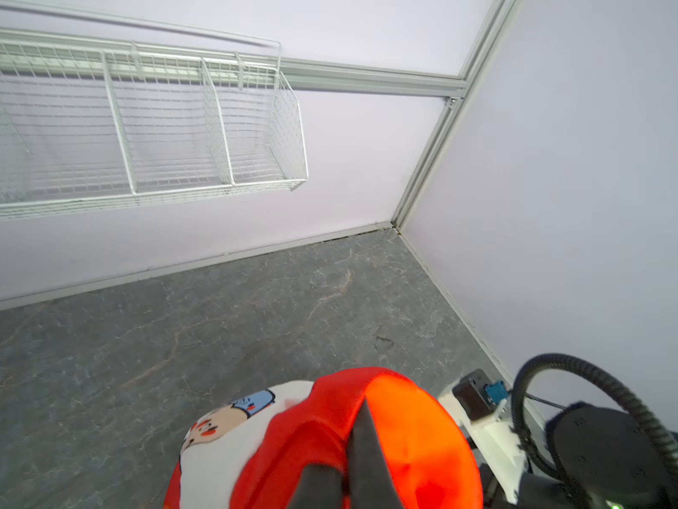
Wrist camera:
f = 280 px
In this photo, of point (56,395) and point (318,246), the one closer to the camera is point (56,395).
The camera is separated from point (286,92) by 0.49m.
In this image, the depth of point (254,257) is roughly 0.68m.
Relative to the camera, point (476,307) sits at a depth of 0.74m.
Point (389,320) is at a depth of 0.67m.
